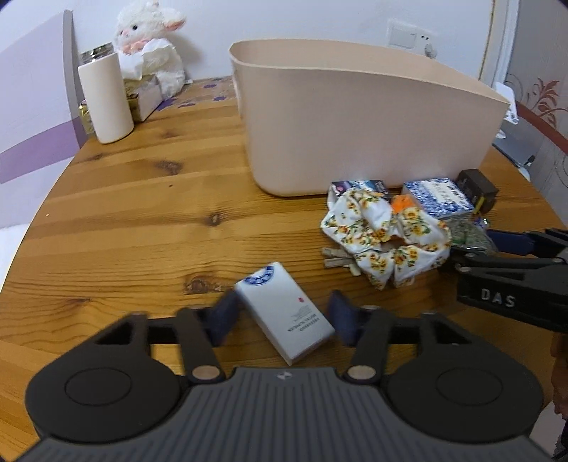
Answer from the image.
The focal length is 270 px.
What's the actual width across the white box located at (284, 313)? [meters] Roughly is fine. -> 0.03
So which is further, the tissue box located at (438, 196) or the white box located at (284, 313)? -> tissue box
